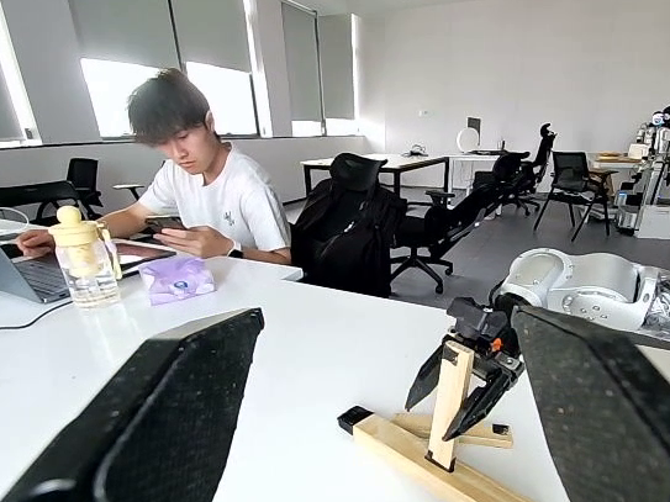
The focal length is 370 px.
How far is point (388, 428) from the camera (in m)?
0.405
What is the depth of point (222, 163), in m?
1.089
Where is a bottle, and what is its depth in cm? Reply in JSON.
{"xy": [80, 248], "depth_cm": 66.1}
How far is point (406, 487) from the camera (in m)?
0.357
